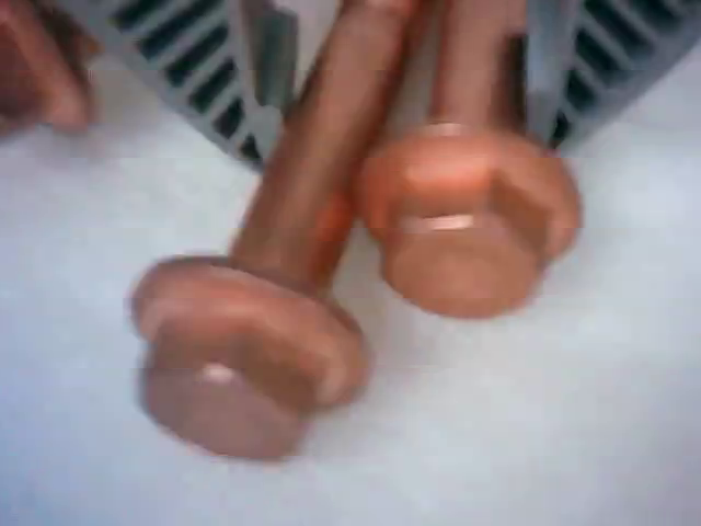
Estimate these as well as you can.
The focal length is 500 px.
Which has the larger depth value, the spot at (x=612, y=209) or the spot at (x=538, y=59)?

spot at (x=612, y=209)

the camera and the spot at (x=606, y=249) more than 2 in apart?

yes

How big is the depth gap between the spot at (x=519, y=349) and the spot at (x=273, y=139)? Give it in inches. Digits only.

1.5

Which has the larger depth value, the spot at (x=550, y=114) or the spot at (x=427, y=368)?

spot at (x=427, y=368)

Could you tell me how far apart the spot at (x=612, y=209) and the spot at (x=273, y=139) really are? Give it in inches. Digits only.

3.1

Measure how far the spot at (x=550, y=114) and the spot at (x=538, y=59) are from each other. Give it in inches. Digits only.

0.4

